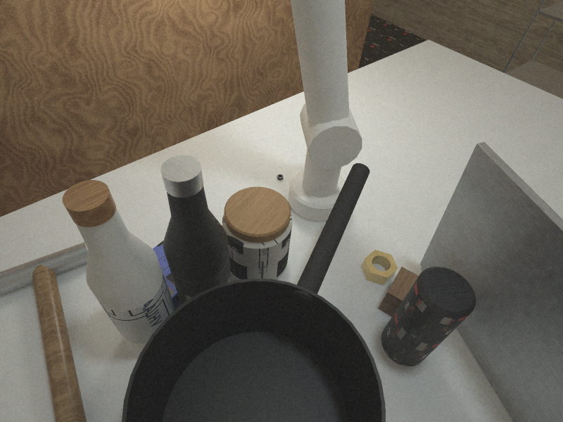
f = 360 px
**Question:** Depth of the bottle near (193, 231) from the viewer?
**Answer:** 30.5cm

**Question:** How far away does the jar near (257, 233) sit from the point where this was shot?
**Answer:** 39.3cm

**Question:** What's the camera depth reading for the point at (216, 410)?
**Answer:** 36.8cm

**Question:** In the actual world, the nut near (381, 261) is how far from the jar near (257, 233)?
**Answer:** 19.9cm

**Question:** I want the depth gap: how far behind the nut near (381, 261) is the point at (421, 115)?
**Answer:** 26.2cm

**Question:** Camera distance of the point at (86, 311)?
**Answer:** 43.3cm

**Question:** depth check: the point at (329, 346) beyond the point at (372, 381)?
**Answer:** yes

